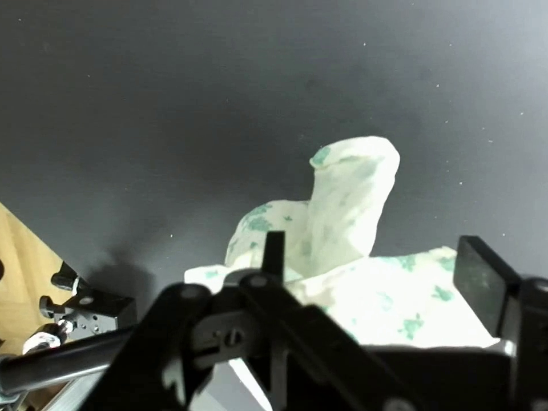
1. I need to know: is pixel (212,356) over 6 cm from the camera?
yep
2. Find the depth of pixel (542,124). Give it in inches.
approx. 12.2 in
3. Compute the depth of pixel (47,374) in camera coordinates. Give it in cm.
approx. 23.8 cm
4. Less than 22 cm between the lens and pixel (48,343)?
nope
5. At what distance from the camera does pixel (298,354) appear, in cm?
approx. 8.8 cm
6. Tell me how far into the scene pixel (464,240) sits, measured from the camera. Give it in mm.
approx. 155 mm
